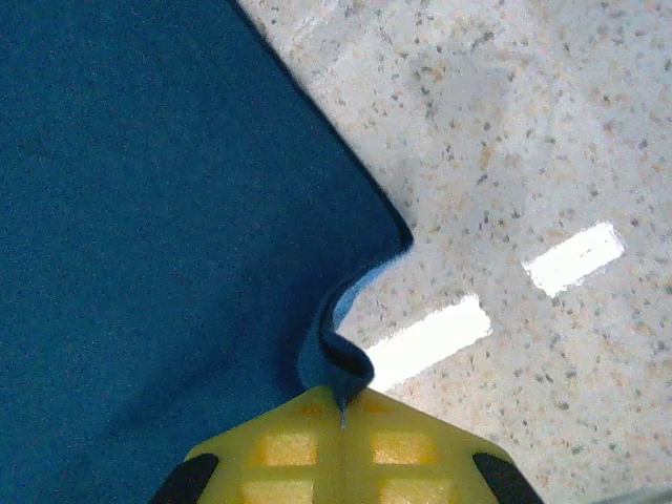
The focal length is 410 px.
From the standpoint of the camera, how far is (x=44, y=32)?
0.556 ft

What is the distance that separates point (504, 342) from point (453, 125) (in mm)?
88

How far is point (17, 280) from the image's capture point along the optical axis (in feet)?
0.726

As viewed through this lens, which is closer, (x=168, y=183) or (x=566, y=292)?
(x=566, y=292)

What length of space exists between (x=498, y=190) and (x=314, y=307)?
8.9 centimetres

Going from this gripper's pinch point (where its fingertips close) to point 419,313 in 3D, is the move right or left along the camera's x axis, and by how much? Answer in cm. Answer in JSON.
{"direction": "right", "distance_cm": 3.2}

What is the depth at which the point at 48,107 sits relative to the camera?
0.597 feet

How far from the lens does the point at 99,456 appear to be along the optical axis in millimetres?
257

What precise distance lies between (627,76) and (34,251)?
26.7cm

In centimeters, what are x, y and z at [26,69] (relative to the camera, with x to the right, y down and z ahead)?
(-13.6, -8.2, 17.8)

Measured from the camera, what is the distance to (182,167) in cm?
17.6

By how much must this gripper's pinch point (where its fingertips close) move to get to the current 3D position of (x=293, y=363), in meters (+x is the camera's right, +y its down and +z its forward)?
(-0.022, 0.017, 0.102)

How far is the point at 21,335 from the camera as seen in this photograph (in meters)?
0.235

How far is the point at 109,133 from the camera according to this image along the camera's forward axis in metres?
0.179

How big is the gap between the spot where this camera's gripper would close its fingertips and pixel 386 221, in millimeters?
85

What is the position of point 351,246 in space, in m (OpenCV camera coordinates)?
(0.006, -0.004, 0.168)

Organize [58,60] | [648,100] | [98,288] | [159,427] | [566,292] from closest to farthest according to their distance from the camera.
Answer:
[648,100] < [566,292] < [58,60] < [98,288] < [159,427]

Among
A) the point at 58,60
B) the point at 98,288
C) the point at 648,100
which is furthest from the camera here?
the point at 98,288

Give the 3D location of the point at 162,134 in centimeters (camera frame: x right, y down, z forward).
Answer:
(-7.4, -5.1, 17.2)

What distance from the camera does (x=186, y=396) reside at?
0.221 m

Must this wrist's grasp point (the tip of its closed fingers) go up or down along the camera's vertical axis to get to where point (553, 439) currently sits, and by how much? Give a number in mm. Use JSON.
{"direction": "down", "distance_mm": 44}

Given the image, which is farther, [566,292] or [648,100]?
[566,292]

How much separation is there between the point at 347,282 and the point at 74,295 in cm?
15.0

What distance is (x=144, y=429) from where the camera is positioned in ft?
0.784

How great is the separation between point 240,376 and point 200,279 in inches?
2.12

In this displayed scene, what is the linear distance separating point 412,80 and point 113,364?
211mm

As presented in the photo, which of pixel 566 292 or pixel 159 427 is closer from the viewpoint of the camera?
pixel 566 292
